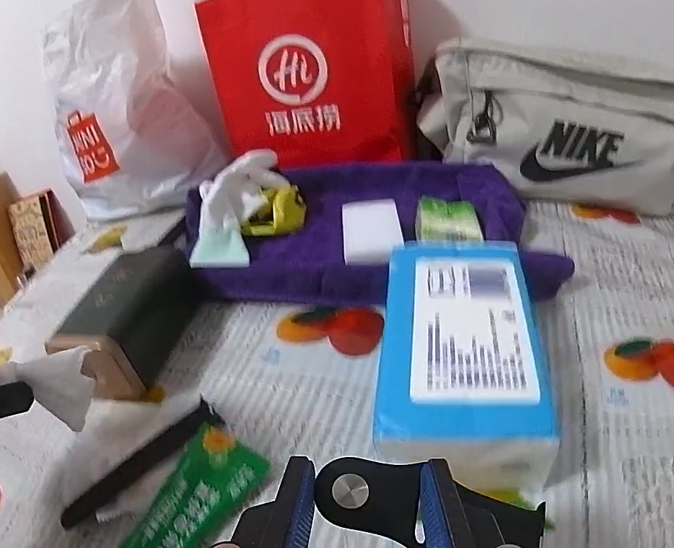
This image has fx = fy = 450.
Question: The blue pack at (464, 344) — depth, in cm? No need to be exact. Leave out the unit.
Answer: 22

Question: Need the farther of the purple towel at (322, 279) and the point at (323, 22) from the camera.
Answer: point at (323, 22)

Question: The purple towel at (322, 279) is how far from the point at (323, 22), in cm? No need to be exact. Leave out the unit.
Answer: 30

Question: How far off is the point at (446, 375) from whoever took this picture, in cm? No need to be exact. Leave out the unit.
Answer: 21

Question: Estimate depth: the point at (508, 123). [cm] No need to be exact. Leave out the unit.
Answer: 44

